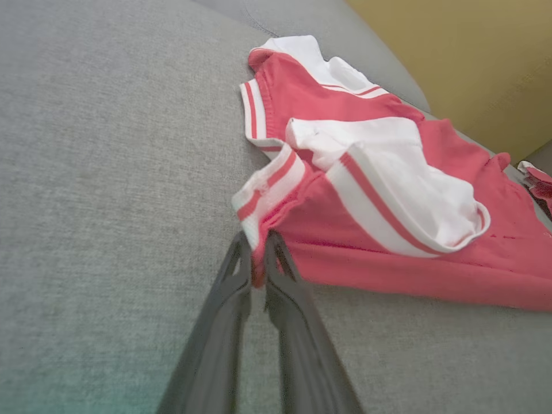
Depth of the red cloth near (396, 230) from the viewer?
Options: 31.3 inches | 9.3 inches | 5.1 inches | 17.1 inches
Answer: 5.1 inches
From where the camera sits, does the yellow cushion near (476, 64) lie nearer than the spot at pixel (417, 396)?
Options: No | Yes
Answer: No
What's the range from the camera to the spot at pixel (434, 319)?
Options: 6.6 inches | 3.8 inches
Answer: 6.6 inches
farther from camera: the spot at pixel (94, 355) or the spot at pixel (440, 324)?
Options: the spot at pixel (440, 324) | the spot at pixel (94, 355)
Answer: the spot at pixel (440, 324)
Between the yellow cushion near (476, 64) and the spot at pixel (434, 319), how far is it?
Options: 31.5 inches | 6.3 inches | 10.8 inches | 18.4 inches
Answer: 31.5 inches
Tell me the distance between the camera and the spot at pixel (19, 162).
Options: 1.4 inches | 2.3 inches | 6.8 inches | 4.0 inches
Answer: 4.0 inches
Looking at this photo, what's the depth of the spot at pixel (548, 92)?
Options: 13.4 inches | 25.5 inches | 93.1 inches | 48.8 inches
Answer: 25.5 inches
